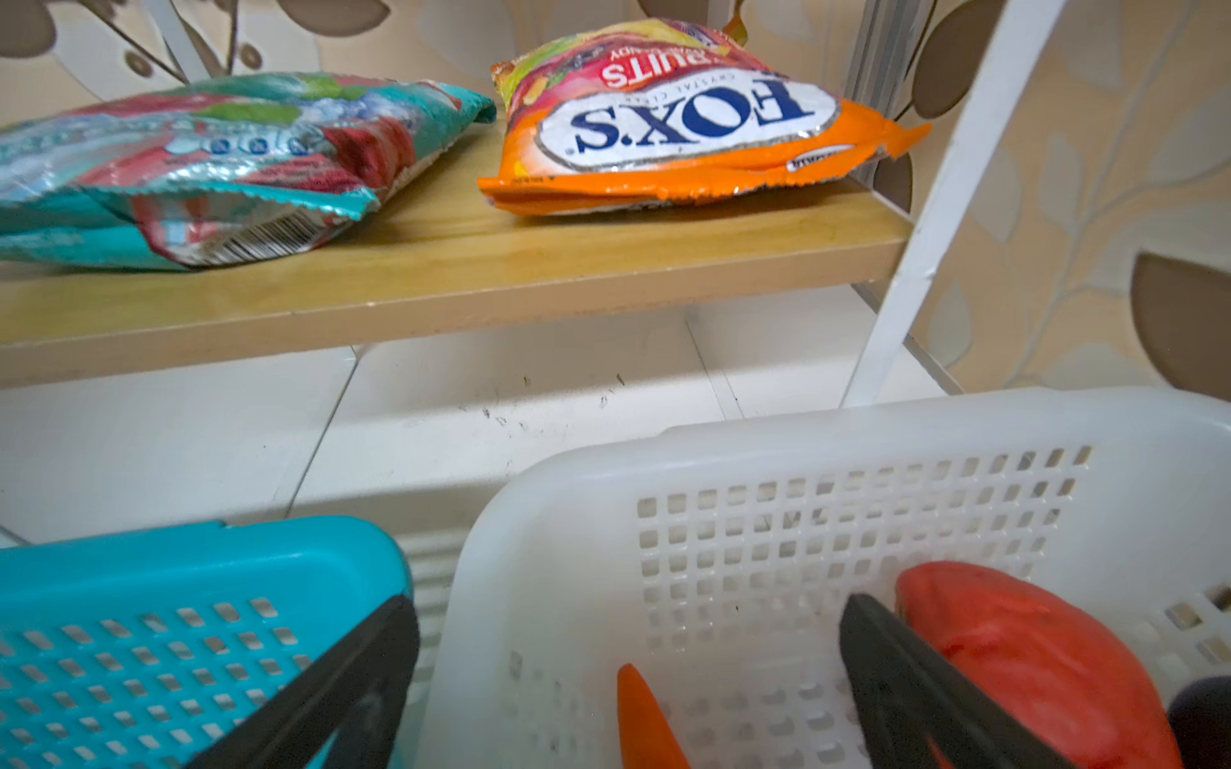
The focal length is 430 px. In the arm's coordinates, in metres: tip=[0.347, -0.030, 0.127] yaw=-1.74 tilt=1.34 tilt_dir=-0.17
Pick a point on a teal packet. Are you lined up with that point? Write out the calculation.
Teal packet: pixel (199, 166)
Going straight down, the gripper lands at: (632, 735)
Offset right in the picture ≈ -0.099 m
Offset up in the picture ≈ 0.068 m
Picture right, in the arm's axes = (cos(yaw), sin(yaw)) = (cos(-1.74), sin(-1.74)) = (-0.168, -0.986)
Picture up, in the arm's axes = (-sin(yaw), cos(yaw)) = (0.986, -0.168)
Move = offset right × picture right + offset up × picture up = -0.099 × (-0.168, -0.986) + 0.068 × (0.986, -0.168) = (0.084, 0.086) m
Goal = tip + move = (0.347, -0.030) + (0.084, 0.086) = (0.431, 0.056) m
Distance to move = √(0.084² + 0.086²) = 0.120 m
Lined up (within 0.02 m)? 0.120 ≥ 0.02, so no
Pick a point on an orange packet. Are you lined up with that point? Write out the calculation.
Orange packet: pixel (680, 126)
Going straight down, the gripper lands at: (632, 735)
Offset right in the picture ≈ 0.019 m
Offset up in the picture ≈ 0.111 m
Picture right, in the arm's axes = (cos(yaw), sin(yaw)) = (cos(-1.74), sin(-1.74)) = (-0.168, -0.986)
Picture up, in the arm's axes = (-sin(yaw), cos(yaw)) = (0.986, -0.168)
Move = offset right × picture right + offset up × picture up = 0.019 × (-0.168, -0.986) + 0.111 × (0.986, -0.168) = (0.106, -0.037) m
Goal = tip + move = (0.347, -0.030) + (0.106, -0.037) = (0.453, -0.067) m
Distance to move = √(0.106² + (-0.037)²) = 0.112 m
Lined up (within 0.02 m)? 0.112 ≥ 0.02, so no
